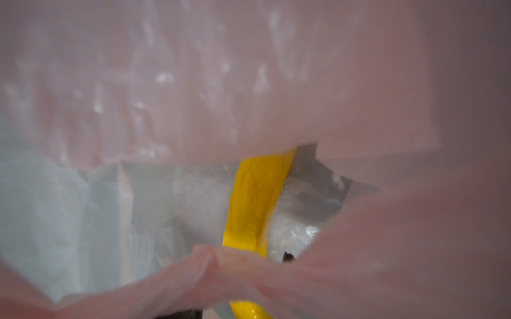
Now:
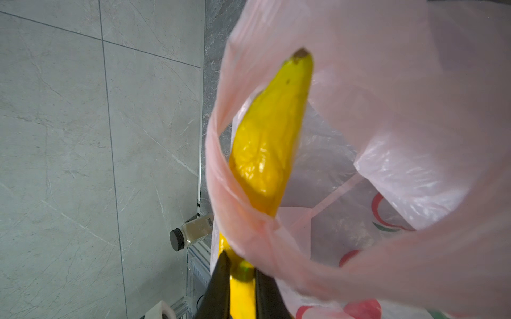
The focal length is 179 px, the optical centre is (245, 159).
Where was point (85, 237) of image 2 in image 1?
out of view
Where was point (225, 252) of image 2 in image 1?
moved
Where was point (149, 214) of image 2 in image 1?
out of view
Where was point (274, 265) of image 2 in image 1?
moved
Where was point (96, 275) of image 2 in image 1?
out of view
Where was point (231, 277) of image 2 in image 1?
moved
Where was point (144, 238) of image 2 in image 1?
out of view
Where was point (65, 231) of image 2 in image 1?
out of view
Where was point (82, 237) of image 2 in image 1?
out of view
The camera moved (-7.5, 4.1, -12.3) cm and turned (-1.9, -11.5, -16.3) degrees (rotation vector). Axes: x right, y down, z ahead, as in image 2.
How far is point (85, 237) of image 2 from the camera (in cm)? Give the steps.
Match in image 1: out of view, so can't triangulate
Depth by eye ≈ 40.5 cm
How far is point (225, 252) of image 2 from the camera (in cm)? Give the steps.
Match in image 1: it moved, so can't triangulate
Depth by eye ≈ 8.7 cm
